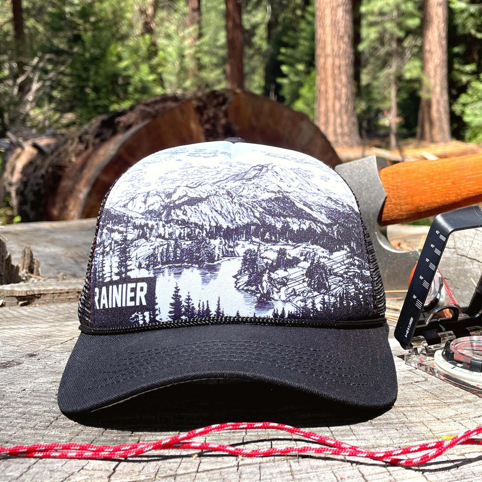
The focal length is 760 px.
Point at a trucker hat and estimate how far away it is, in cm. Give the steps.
Position in the image: (229, 280)
Opposite edges: (85, 285), (381, 280)
Size in the image = √((381 − 85)² + (285 − 280)²) = 296 px
Real size ≈ 15.8 cm
Distance from the camera = focal length × real size / size in the image = 760 × 15.8 / 296 = 40.6 cm
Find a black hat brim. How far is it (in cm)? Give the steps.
Position in the image: (231, 358)
Opposite edges: (67, 365), (392, 360)
Size in the image = √((392 − 67)² + (365 − 360)²) = 325 px
Real size ≈ 16.0 cm
Distance from the camera = focal length × real size / size in the image = 760 × 16.0 / 325 = 37.4 cm
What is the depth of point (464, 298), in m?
0.497
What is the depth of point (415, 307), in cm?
42.4
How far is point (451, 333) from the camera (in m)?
0.464
